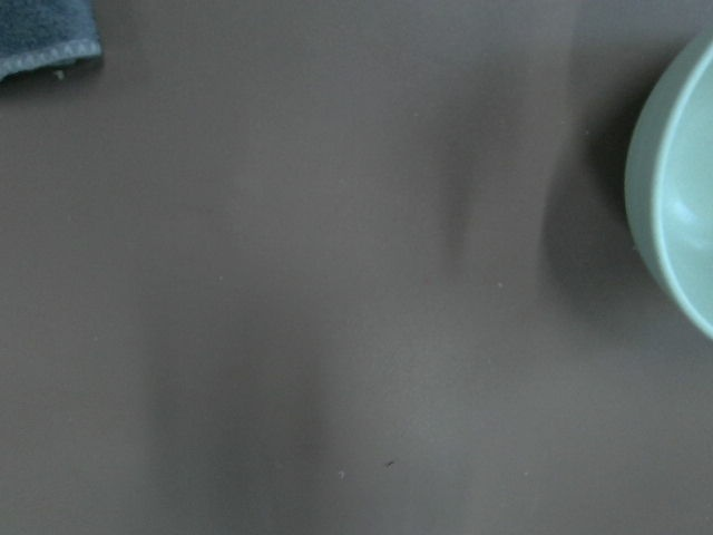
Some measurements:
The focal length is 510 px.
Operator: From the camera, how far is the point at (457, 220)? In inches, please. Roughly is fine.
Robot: 9 in
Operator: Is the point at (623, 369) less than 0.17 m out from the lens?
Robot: no
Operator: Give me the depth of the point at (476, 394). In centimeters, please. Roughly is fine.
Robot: 24 cm
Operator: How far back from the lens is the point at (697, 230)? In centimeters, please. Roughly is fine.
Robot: 22 cm
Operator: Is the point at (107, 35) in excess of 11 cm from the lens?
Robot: yes
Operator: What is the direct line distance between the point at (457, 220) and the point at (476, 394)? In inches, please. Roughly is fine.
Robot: 3 in
